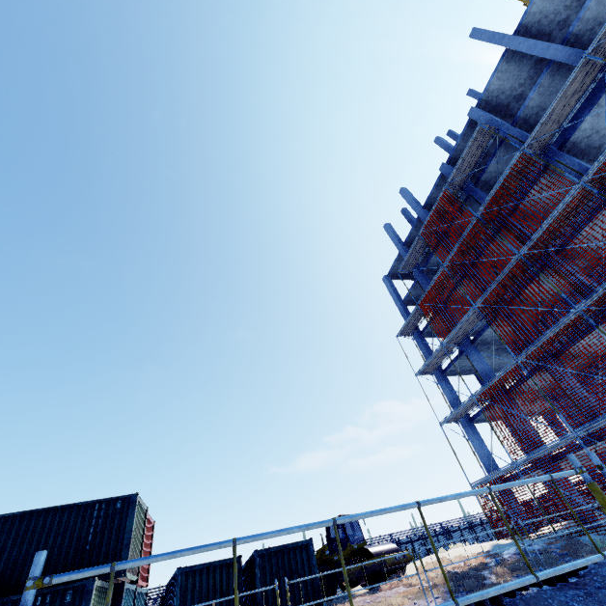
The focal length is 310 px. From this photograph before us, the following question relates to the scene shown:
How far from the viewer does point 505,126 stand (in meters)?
19.6

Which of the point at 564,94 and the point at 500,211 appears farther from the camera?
the point at 500,211

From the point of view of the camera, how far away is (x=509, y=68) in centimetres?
2061

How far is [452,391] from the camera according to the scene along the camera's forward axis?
78.7 feet

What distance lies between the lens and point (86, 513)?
11.8m

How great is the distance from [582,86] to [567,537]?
68.2 feet

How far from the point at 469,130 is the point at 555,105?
28.3 ft

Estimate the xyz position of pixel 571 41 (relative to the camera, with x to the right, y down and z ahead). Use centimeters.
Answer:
(1446, -1408, 1657)

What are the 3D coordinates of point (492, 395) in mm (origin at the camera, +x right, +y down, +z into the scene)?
(11102, 5384, 17983)

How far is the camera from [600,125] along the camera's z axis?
16087 millimetres

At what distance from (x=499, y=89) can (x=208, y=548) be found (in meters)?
29.3

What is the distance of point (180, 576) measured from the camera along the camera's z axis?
1161 cm

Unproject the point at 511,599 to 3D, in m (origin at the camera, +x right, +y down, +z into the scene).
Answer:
(5.86, 8.30, 8.59)

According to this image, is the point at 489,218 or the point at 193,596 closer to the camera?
the point at 193,596

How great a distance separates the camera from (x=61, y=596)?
932 cm

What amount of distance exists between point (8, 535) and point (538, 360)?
23.5m

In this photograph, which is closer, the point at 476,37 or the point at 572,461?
the point at 572,461

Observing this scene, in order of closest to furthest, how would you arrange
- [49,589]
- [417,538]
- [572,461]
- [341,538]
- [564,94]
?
[572,461] → [49,589] → [564,94] → [341,538] → [417,538]

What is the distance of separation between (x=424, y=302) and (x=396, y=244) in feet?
30.3

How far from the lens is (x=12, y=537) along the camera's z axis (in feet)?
36.1

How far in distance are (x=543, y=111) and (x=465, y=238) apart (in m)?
8.73

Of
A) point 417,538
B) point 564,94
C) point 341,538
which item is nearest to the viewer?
point 564,94

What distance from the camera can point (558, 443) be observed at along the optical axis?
14.5 m
